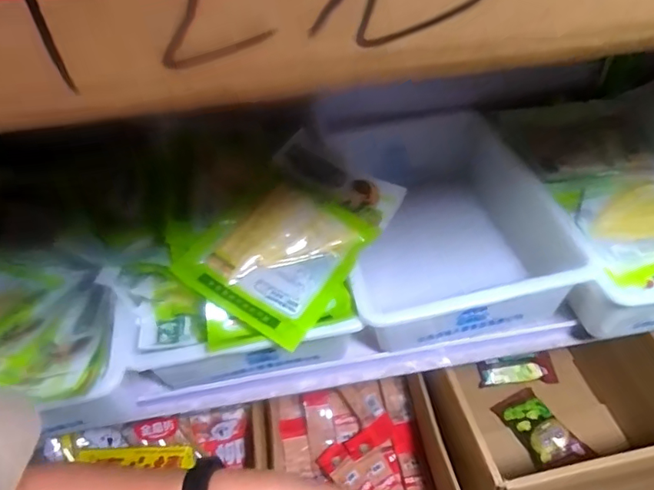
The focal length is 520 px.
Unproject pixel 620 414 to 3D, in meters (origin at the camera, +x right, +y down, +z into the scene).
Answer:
(0.543, 0.314, 0.970)

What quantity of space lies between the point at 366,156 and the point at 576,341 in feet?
1.302

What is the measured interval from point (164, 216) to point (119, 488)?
30.7 cm

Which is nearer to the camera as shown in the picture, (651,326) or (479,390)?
(651,326)

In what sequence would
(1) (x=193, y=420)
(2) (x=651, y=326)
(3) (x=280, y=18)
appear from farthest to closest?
(1) (x=193, y=420) > (2) (x=651, y=326) > (3) (x=280, y=18)

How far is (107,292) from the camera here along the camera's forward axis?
1.851ft

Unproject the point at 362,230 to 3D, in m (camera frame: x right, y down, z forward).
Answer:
(0.042, -0.018, 0.626)

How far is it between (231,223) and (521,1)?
1.633ft

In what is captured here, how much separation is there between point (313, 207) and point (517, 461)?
24.64 inches

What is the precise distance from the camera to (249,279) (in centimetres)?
57.7

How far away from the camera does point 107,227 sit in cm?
61.4

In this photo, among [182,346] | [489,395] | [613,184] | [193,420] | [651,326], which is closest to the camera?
[182,346]

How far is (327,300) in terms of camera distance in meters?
0.580

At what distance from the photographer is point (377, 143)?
2.651ft

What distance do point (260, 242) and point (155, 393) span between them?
0.222m

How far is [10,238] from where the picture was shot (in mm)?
622

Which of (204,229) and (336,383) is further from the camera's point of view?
(336,383)

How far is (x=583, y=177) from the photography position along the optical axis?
739 mm

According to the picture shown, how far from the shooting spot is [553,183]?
0.735m

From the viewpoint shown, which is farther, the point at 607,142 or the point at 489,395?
the point at 489,395

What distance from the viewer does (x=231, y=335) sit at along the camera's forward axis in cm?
55.2

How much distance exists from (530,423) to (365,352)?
48.1 centimetres

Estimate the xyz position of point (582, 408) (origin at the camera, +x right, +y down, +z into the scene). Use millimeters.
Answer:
(489, 313, 1001)
